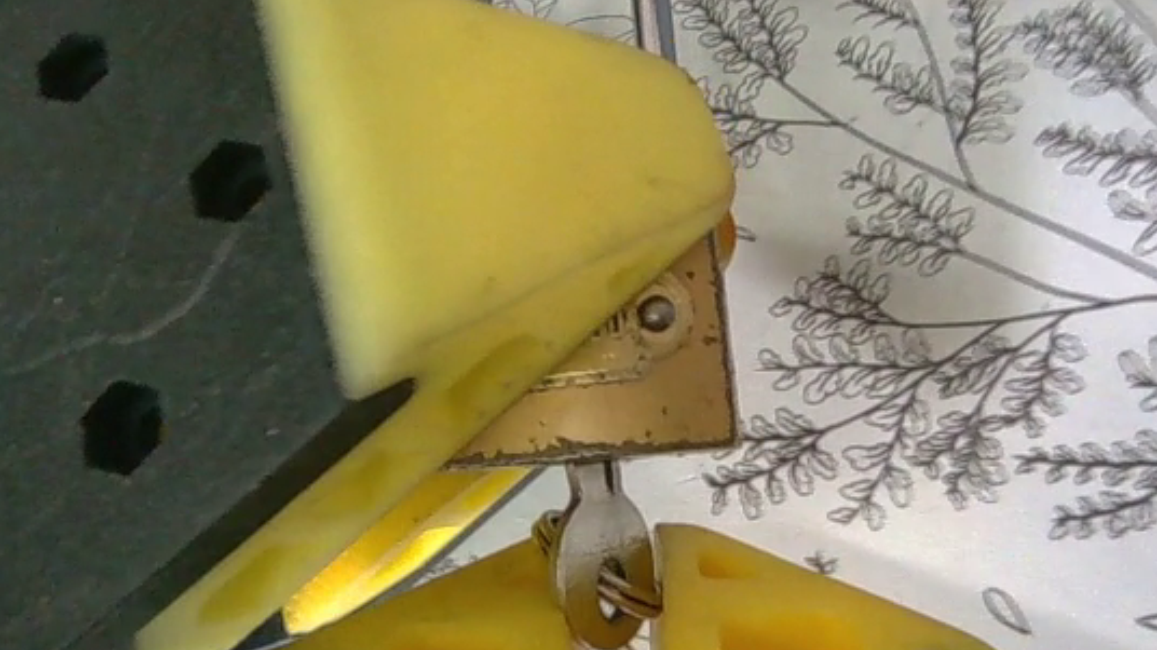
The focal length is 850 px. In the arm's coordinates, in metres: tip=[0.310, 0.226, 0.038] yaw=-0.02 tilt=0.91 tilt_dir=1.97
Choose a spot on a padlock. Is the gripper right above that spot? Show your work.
Padlock: pixel (631, 372)
Where the gripper would land: (617, 571)
Gap right in the image ~ 0.014 m
Gap up in the image ~ 0.016 m
Image right, in the arm's axes = (cos(yaw), sin(yaw)) = (cos(-0.02), sin(-0.02)) = (1.000, -0.020)
Image up, in the arm's axes = (-sin(yaw), cos(yaw)) = (0.020, 1.000)
Move = gap right * image right + gap up * image up = 0.014 * (1.000, -0.020) + 0.016 * (0.020, 1.000) = (0.014, 0.016) m
New position = tip + move = (0.310, 0.226) + (0.014, 0.016) = (0.324, 0.242) m
Distance to move = sqrt(0.014**2 + 0.016**2) = 0.021 m
Lined up (within 0.02 m)? 0.021 >= 0.02, so no
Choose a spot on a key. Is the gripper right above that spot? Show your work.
Key: pixel (601, 553)
Where the gripper would land: (617, 571)
Gap right in the image ~ 0.008 m
Gap up in the image ~ 0.002 m
Image right, in the arm's axes = (cos(yaw), sin(yaw)) = (cos(-0.02), sin(-0.02)) = (1.000, -0.020)
Image up, in the arm's axes = (-sin(yaw), cos(yaw)) = (0.020, 1.000)
Move = gap right * image right + gap up * image up = 0.008 * (1.000, -0.020) + 0.002 * (0.020, 1.000) = (0.008, 0.002) m
New position = tip + move = (0.310, 0.226) + (0.008, 0.002) = (0.318, 0.228) m
Distance to move = sqrt(0.008**2 + 0.002**2) = 0.008 m
Lined up (within 0.02 m)? 0.008 < 0.02, so yes
